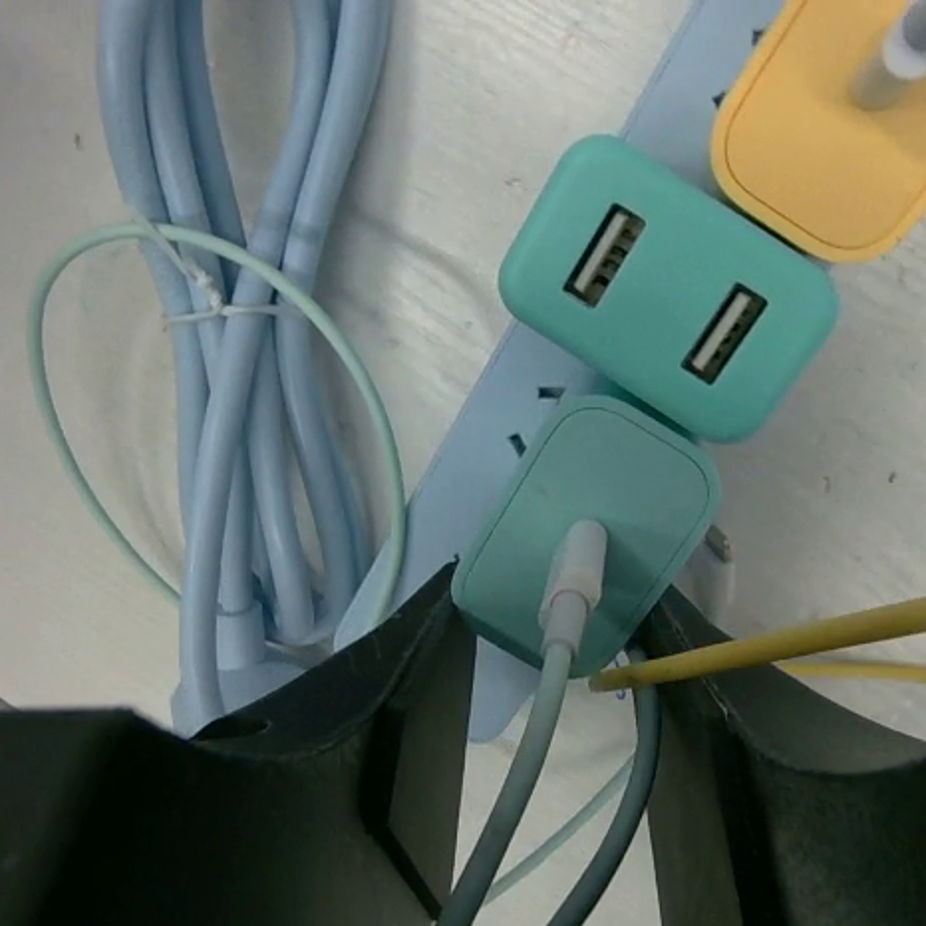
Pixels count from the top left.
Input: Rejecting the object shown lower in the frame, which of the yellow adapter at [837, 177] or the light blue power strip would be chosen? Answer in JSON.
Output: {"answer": "the yellow adapter"}
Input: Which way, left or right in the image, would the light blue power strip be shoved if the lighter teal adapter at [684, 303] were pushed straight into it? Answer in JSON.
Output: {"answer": "left"}
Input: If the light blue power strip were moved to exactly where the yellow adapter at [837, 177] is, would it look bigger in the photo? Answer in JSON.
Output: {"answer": "yes"}
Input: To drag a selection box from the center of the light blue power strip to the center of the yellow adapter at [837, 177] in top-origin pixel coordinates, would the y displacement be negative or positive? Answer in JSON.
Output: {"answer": "negative"}
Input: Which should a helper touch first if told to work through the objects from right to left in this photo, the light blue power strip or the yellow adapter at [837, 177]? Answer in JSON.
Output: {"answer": "the yellow adapter"}
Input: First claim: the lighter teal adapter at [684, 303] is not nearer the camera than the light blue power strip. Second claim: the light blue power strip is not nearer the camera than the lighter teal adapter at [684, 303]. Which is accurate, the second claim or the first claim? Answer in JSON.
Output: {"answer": "the second claim"}
